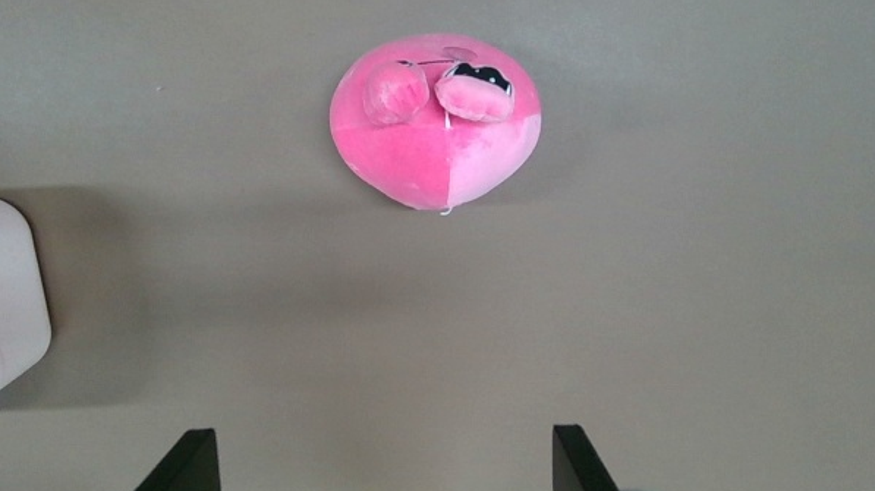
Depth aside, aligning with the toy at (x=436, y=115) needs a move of 2.2 centimeters right and 11.6 centimeters up.
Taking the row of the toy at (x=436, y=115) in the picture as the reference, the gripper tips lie below it.
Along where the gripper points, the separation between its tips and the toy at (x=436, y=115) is 27.9 centimeters.
